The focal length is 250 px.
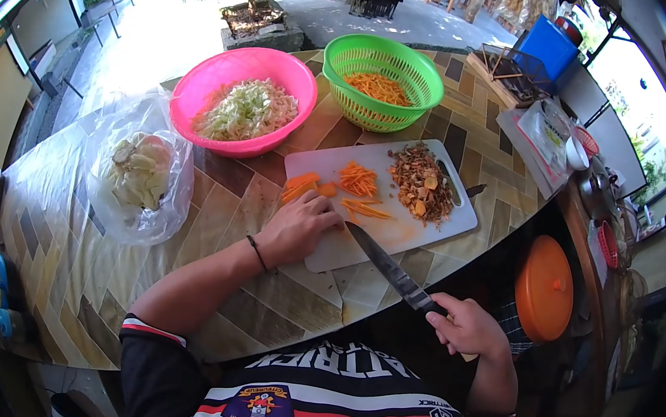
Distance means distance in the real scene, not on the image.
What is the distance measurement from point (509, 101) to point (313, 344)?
87.9 cm

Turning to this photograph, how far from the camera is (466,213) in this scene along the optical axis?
1.408 feet

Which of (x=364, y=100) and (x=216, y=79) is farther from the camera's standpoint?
(x=216, y=79)

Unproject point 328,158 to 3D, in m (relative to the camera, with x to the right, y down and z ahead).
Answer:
(-0.008, -0.085, 0.422)

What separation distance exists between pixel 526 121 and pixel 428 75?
45.6 centimetres

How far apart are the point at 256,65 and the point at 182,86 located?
15.9 cm

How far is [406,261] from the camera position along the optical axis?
1.259ft

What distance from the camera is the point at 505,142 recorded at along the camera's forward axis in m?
0.56

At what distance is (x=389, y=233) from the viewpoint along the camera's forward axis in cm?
38.7

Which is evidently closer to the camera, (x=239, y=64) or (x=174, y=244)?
(x=174, y=244)

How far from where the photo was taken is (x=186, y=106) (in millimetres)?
357

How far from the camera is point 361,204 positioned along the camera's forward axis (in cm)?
39.3

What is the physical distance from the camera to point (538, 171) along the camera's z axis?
518 mm

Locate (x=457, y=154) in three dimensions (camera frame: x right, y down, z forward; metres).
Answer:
(0.277, -0.114, 0.494)

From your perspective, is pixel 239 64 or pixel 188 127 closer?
pixel 188 127

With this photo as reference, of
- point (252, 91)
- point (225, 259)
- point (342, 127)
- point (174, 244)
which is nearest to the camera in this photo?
point (225, 259)

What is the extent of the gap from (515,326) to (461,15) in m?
5.63

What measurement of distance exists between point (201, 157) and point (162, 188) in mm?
99

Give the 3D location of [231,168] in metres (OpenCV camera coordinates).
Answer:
(-0.170, -0.067, 0.391)

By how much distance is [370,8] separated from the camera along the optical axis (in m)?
2.34

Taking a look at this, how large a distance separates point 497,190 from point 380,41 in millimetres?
414

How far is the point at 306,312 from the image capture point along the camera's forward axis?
0.33 m

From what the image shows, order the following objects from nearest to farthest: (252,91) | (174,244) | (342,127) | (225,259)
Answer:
(225,259)
(174,244)
(252,91)
(342,127)
